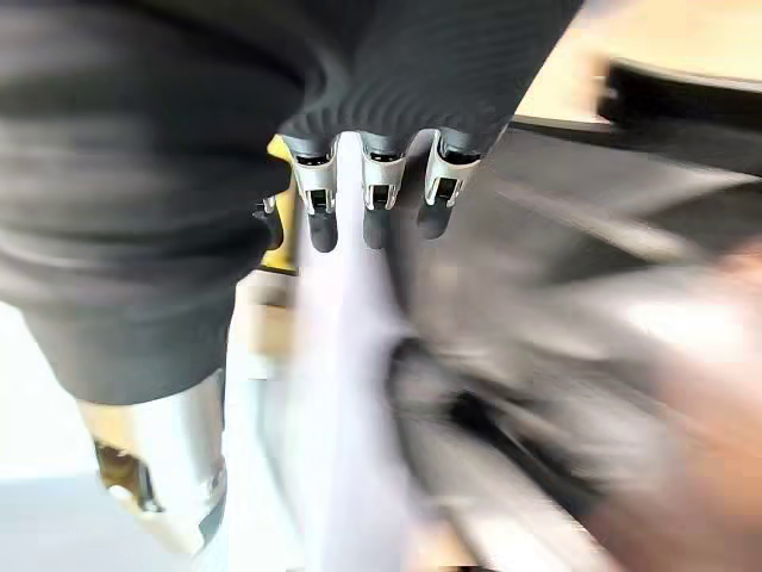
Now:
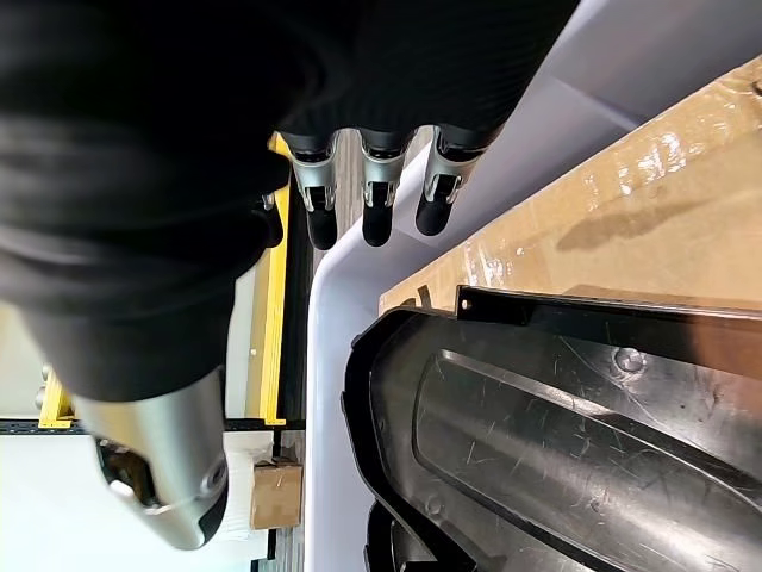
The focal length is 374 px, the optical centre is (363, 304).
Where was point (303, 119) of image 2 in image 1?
on the gripper
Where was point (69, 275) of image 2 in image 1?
on the gripper
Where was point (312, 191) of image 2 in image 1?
on the gripper
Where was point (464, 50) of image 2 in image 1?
on the gripper
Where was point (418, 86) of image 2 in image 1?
on the gripper
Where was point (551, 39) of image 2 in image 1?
on the gripper
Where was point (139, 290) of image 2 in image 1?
on the gripper
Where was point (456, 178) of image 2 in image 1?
on the gripper
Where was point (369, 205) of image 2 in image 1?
on the gripper
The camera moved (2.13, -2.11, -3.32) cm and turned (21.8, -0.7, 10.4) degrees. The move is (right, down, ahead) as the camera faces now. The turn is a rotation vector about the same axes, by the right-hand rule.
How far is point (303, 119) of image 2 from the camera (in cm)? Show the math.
In image 1: it moves with the camera, so can't triangulate
Depth ≈ 7.5 cm
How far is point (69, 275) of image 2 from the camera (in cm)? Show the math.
In image 1: it moves with the camera, so can't triangulate
Depth ≈ 4.9 cm
